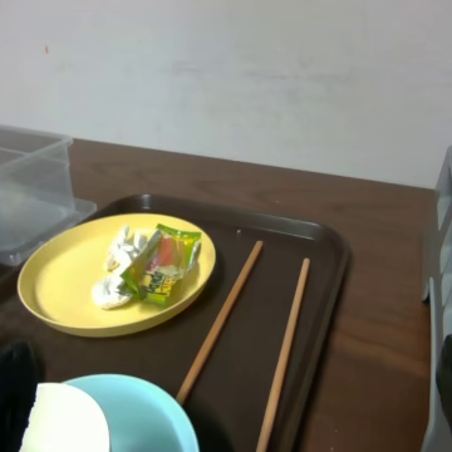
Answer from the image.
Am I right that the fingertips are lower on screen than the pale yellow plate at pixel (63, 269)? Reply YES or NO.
YES

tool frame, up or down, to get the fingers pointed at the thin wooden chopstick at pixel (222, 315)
down

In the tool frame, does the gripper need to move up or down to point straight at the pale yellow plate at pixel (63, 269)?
down

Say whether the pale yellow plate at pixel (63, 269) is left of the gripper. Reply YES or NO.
YES

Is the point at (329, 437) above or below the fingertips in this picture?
below

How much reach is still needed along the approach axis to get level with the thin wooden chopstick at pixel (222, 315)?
~8 inches

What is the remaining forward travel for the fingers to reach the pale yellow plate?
~11 inches

